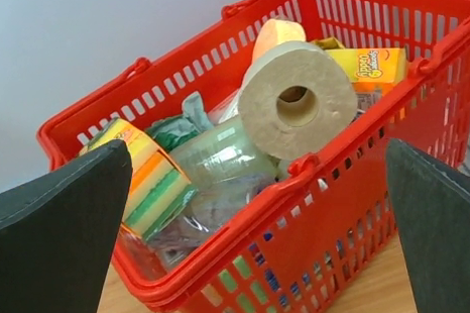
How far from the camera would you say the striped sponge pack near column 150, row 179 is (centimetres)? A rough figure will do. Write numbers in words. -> forty-one centimetres
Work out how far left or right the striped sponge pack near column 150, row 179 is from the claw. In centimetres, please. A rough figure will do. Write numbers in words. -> left ten centimetres
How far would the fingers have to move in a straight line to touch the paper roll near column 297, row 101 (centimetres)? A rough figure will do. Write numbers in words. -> twenty-eight centimetres
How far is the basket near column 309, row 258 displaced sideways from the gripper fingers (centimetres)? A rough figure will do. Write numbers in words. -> right five centimetres
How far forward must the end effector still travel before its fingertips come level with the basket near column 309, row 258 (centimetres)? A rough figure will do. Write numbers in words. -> six centimetres
